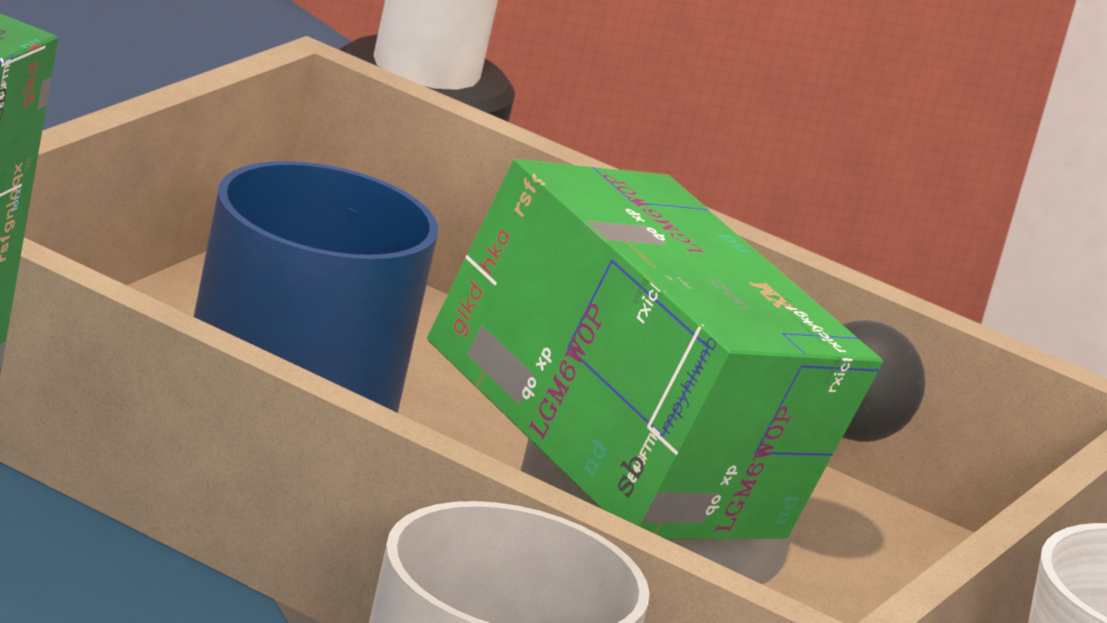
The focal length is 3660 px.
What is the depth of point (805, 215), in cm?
369.6
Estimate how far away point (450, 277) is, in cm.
142.6
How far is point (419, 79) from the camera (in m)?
1.535
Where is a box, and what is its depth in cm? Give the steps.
Location: (651, 352)
Endpoints: (487, 214), (811, 493)
Span in the image = √((811 − 487)² + (493 − 214)²) = 428 px
True span ≈ 14.0 cm
Distance = focal length × true span ÷ span in the image = 3660 × 14.0 ÷ 428 = 119.7 cm
